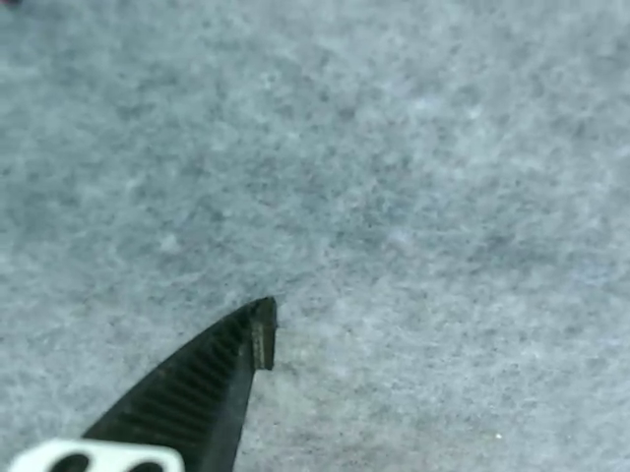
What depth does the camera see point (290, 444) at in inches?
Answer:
approx. 6.2 in
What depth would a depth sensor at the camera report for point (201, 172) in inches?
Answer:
approx. 4.7 in
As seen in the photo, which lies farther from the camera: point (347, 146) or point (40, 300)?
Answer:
point (40, 300)
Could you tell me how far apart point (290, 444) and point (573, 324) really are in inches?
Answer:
approx. 4.0 in
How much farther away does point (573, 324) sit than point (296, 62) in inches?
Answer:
approx. 1.1 in
